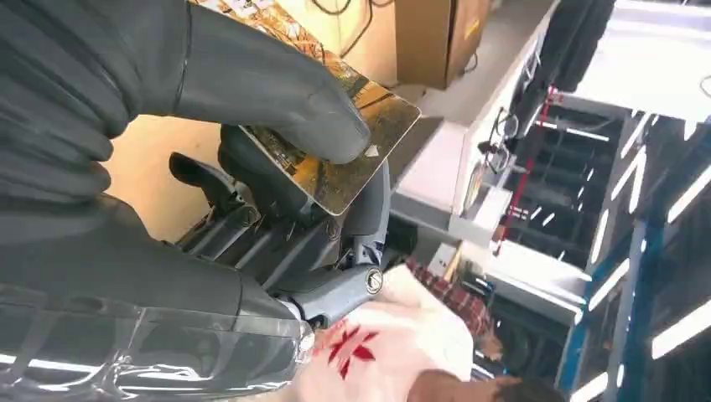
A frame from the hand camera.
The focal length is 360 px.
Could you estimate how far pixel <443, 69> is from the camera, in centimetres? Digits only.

78.1

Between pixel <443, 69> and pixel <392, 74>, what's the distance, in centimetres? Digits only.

12.5

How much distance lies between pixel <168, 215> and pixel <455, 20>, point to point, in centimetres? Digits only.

62.0

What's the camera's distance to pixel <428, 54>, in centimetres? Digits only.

78.1

